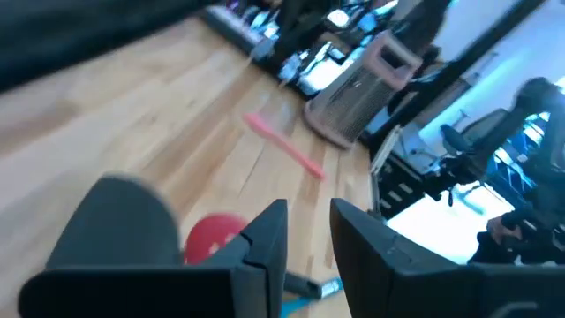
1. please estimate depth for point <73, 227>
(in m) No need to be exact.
0.24 m
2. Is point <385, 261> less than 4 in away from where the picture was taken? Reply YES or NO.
YES
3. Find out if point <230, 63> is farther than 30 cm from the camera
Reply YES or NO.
YES
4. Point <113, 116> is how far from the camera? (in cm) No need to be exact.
38 cm
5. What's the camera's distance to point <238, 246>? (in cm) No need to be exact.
7 cm
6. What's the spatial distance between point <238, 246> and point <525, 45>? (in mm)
5237 mm
